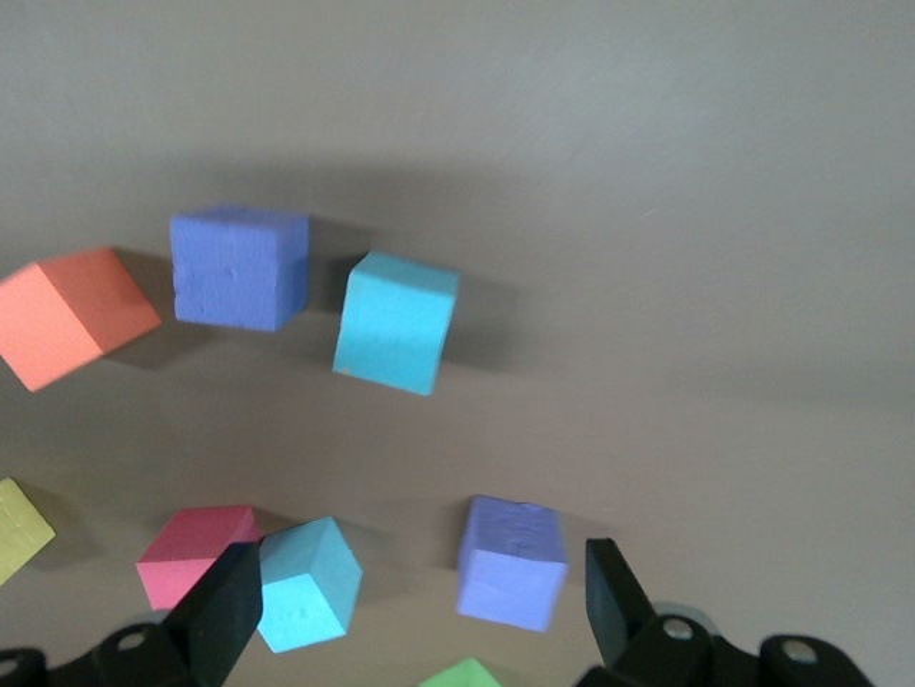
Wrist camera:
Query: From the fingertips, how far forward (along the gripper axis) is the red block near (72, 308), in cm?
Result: roughly 15.4 centimeters
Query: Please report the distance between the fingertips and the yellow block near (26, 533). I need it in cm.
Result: roughly 42.0 centimeters
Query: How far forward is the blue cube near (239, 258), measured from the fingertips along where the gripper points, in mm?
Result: roughly 135 millimeters
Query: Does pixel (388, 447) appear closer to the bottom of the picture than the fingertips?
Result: no
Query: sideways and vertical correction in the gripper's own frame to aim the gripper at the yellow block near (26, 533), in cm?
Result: 32.0 centimeters left and 11.3 centimeters down
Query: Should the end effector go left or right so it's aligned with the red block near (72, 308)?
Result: left
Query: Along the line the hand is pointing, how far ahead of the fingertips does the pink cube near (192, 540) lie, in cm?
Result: roughly 21.5 centimeters
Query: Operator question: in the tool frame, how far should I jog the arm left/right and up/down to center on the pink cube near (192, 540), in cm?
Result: 17.7 centimeters left and 10.3 centimeters down
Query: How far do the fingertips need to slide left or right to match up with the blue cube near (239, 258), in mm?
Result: 103 millimeters left
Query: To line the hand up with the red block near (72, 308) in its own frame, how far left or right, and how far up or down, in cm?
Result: 20.6 centimeters left and 6.4 centimeters up
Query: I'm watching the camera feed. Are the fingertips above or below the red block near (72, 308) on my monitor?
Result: below
